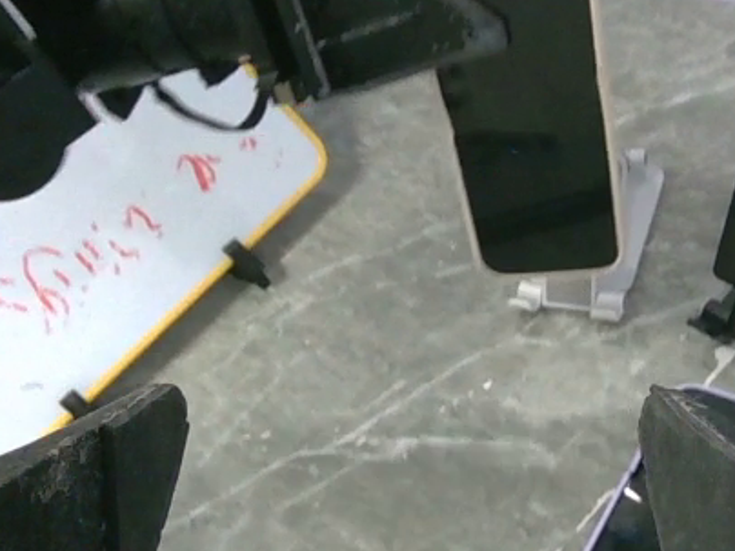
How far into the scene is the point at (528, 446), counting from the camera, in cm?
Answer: 42.3 centimeters
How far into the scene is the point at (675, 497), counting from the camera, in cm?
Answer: 12.0 centimeters
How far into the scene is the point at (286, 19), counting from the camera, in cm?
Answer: 32.9 centimeters
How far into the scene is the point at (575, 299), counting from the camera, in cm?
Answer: 46.4 centimeters
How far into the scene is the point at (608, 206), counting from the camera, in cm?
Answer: 35.9 centimeters
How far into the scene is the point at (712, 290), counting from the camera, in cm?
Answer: 44.5 centimeters
